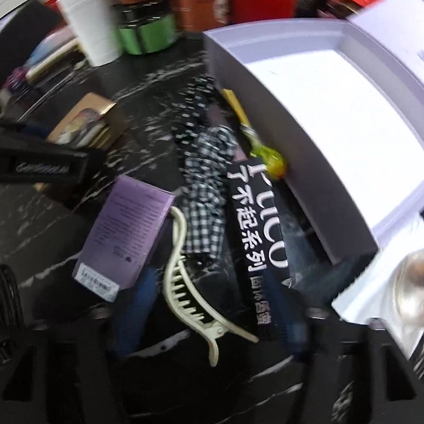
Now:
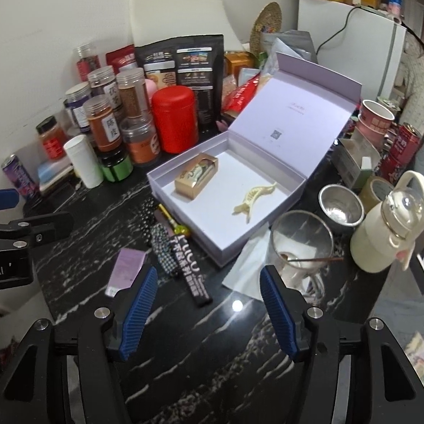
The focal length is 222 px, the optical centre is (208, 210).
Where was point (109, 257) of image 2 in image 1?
[96, 190]
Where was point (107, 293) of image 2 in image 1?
[77, 275]
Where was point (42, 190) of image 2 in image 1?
[29, 76]
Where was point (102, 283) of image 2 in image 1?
[75, 247]
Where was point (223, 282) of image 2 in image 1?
[334, 301]
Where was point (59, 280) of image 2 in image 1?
[14, 222]
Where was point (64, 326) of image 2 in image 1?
on the gripper
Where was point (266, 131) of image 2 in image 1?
[410, 44]
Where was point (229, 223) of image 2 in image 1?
[354, 168]
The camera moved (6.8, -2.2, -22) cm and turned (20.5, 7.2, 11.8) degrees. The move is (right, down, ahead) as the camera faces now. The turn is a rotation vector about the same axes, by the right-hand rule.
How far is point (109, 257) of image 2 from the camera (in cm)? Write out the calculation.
Match in image 1: (96, 190)
Lens distortion: too large to triangulate
Depth by eye ≈ 37.8 cm
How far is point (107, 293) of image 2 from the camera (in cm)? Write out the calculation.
Match in image 1: (77, 275)
Lens distortion: too large to triangulate
Depth by eye ≈ 32.0 cm
